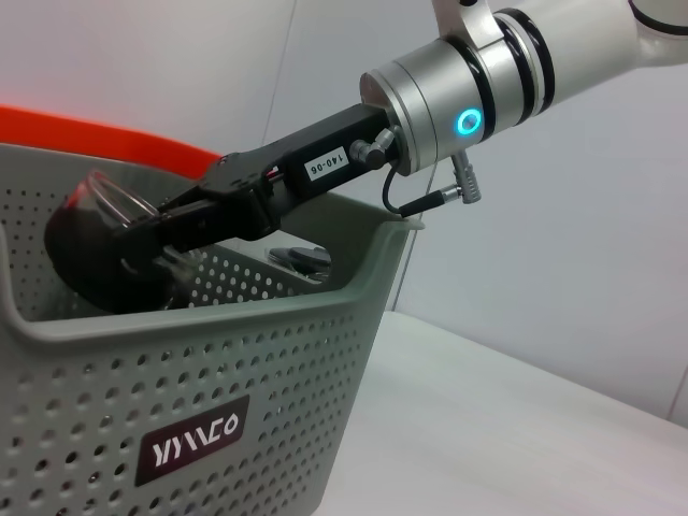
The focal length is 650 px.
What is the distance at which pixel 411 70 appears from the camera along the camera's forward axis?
1.097ft

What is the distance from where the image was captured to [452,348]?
0.877 meters

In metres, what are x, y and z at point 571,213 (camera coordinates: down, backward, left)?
(-0.065, -0.872, -0.310)

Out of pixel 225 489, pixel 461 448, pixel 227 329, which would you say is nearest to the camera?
pixel 227 329

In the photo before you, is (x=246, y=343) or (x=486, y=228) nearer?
(x=246, y=343)

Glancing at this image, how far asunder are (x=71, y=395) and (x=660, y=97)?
0.816 metres

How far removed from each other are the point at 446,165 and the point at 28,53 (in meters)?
0.625

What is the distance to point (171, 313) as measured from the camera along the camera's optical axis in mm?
222

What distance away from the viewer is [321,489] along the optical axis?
39.3 centimetres

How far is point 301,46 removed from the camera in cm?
62.8

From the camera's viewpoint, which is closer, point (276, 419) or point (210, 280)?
point (276, 419)

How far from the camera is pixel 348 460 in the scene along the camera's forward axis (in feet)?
1.633

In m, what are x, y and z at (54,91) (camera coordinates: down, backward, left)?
(-0.115, -0.444, 0.190)

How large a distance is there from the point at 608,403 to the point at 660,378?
78 mm

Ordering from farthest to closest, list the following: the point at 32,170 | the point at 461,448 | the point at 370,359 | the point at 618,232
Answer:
1. the point at 618,232
2. the point at 370,359
3. the point at 461,448
4. the point at 32,170

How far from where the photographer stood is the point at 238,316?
242 mm

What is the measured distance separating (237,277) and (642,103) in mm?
607

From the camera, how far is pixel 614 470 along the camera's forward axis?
0.622 m

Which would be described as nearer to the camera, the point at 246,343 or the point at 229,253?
the point at 246,343

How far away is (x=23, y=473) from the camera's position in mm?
196

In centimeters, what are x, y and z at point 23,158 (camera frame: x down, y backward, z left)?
(-6.7, -42.8, 20.3)

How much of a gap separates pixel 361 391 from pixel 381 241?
0.339 metres

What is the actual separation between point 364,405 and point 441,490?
134mm
